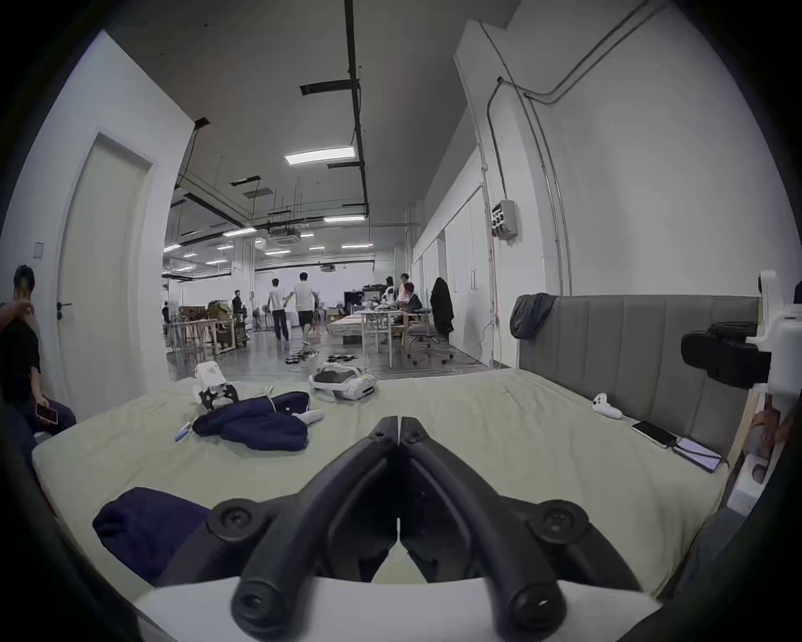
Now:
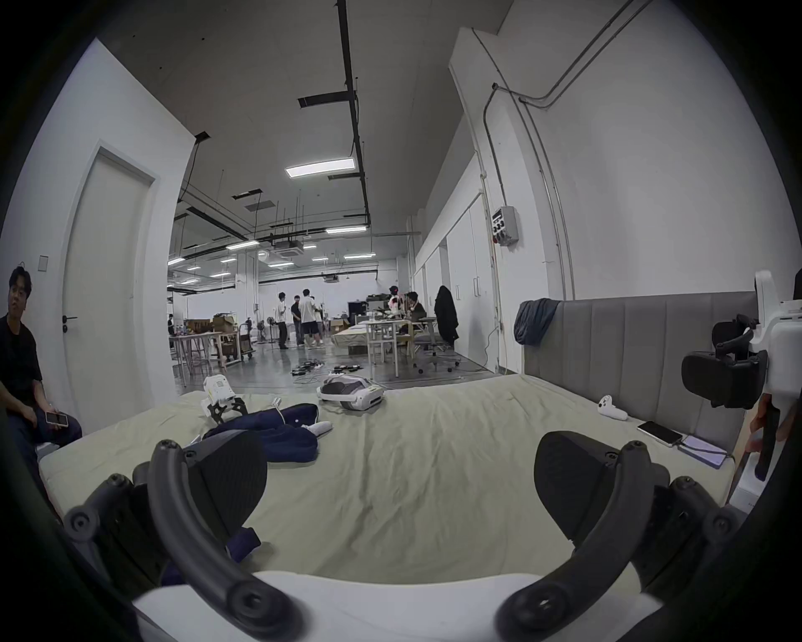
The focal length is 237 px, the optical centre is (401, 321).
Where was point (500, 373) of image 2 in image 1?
[494, 367]
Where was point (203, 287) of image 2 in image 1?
[199, 274]
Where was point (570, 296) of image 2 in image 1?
[567, 291]
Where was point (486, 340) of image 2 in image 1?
[481, 333]
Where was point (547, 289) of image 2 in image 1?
[545, 283]
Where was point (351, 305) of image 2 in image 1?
[347, 294]
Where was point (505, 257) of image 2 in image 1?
[503, 251]
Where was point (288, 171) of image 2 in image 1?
[288, 158]
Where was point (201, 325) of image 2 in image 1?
[196, 312]
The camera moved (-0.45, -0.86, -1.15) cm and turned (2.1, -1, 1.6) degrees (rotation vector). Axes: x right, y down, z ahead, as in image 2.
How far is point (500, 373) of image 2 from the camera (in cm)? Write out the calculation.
Same point in image 1: (494, 367)
Lens distortion: small
Without the rotation = (494, 367) rotated by (-2.1, 1, -1.6) degrees = (501, 374)
Shift in x = 501 − 500 = 1 px, too small to triangulate
Depth by eye ≈ 272.6 cm
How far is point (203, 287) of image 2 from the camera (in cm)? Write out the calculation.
Same point in image 1: (199, 274)
Lens distortion: too large to triangulate
Depth by eye ≈ 585.4 cm
